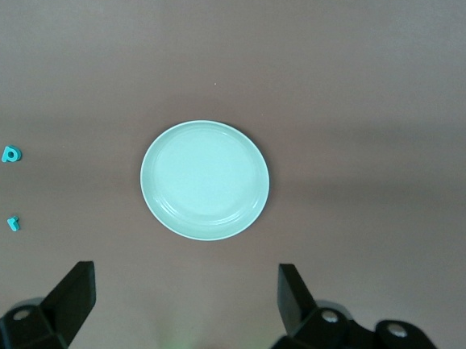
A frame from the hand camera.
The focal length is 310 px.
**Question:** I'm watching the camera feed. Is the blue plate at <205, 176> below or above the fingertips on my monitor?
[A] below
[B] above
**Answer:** [B] above

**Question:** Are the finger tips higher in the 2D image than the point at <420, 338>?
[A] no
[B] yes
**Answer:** [B] yes

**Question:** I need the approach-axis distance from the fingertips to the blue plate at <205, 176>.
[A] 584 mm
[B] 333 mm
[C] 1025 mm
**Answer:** [B] 333 mm

